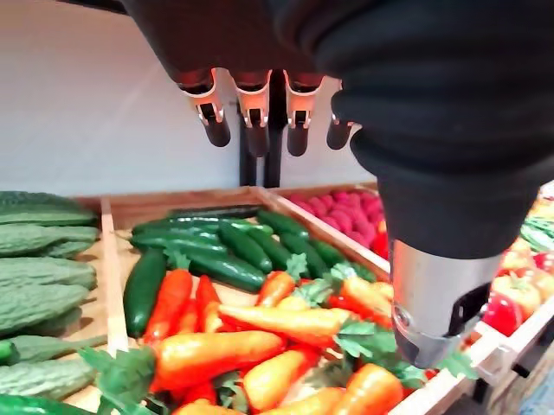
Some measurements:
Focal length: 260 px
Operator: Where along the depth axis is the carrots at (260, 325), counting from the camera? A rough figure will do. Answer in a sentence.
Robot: The depth is 31 cm.
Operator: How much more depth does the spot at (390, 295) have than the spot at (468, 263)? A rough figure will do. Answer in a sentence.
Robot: The spot at (390, 295) is farther by 29 cm.
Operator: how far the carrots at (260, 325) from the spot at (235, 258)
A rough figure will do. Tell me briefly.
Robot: Around 18 cm, point to point.
